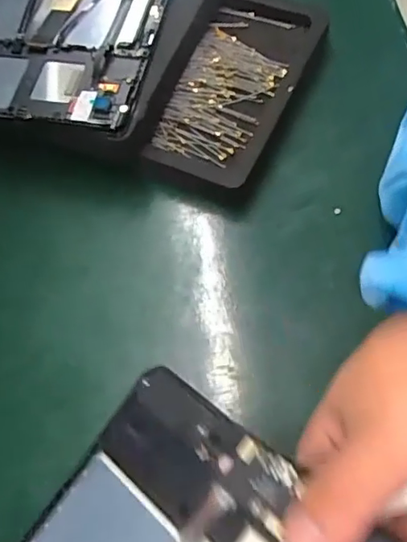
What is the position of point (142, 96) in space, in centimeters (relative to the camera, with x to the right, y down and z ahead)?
(-3.6, -10.3, 31.7)

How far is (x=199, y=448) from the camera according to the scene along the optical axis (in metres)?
0.222

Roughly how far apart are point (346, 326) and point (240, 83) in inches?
6.75

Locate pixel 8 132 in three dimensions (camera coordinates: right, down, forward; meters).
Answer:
(-0.118, -0.084, 0.325)

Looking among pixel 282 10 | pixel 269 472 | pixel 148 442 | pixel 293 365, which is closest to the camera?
pixel 269 472

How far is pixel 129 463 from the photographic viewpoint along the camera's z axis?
0.231m

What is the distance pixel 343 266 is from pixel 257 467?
0.138 metres

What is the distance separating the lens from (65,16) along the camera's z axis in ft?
1.151

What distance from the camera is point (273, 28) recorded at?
0.378 metres

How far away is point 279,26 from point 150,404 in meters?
0.278

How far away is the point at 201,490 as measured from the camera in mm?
214

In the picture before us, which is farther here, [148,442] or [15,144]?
[15,144]

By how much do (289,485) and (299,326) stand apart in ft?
0.370

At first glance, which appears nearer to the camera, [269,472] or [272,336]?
[269,472]

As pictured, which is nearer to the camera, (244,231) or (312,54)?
(244,231)

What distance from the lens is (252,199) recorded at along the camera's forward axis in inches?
13.17

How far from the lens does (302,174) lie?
1.123ft

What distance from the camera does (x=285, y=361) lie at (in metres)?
0.297

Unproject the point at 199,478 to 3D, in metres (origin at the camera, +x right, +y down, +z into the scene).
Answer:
(-0.001, 0.082, 0.217)

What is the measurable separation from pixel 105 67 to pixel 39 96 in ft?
0.145

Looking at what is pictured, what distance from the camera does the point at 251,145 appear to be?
0.332 meters

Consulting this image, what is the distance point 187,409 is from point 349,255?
137 mm

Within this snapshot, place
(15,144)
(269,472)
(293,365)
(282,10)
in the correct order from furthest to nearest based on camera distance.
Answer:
(282,10) > (15,144) > (293,365) > (269,472)
